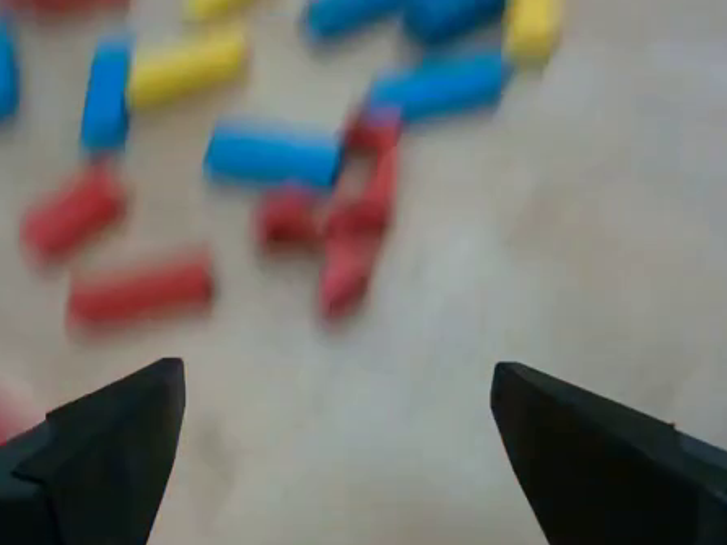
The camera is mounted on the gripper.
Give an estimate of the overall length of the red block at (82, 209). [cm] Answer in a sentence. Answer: End to end, the red block at (82, 209) spans about 6.2 centimetres.
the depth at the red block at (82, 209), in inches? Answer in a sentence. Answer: The depth of the red block at (82, 209) is 11.9 inches.
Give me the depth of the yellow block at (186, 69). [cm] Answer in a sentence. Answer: From the viewpoint of this photo, the yellow block at (186, 69) is 33.0 centimetres away.
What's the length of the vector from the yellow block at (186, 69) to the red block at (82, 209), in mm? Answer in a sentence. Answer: The distance separating the yellow block at (186, 69) and the red block at (82, 209) is roughly 111 millimetres.
